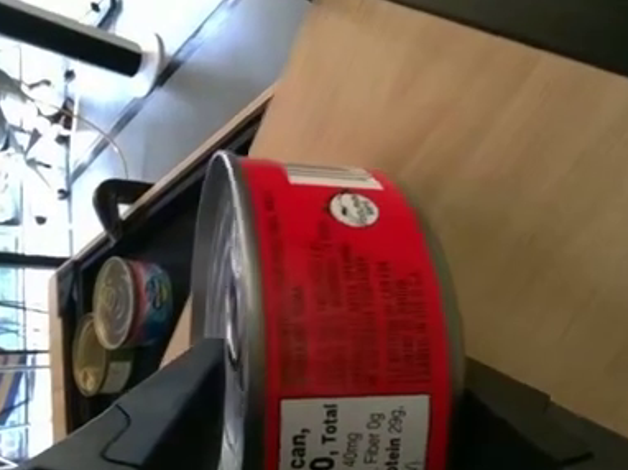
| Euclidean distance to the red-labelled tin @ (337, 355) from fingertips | 0.03 meters. |
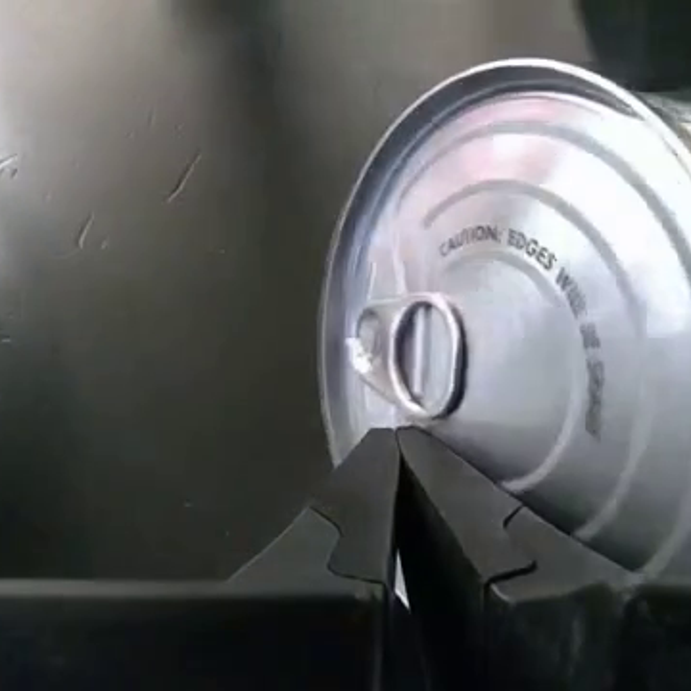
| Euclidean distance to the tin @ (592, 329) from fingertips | 0.04 meters. |
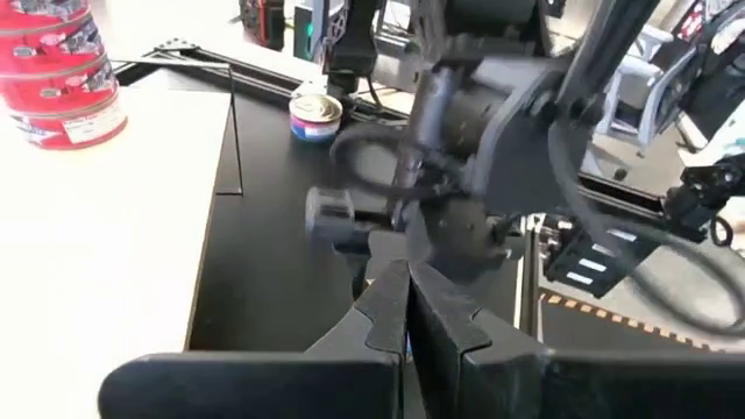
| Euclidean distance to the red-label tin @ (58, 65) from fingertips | 0.32 meters. |
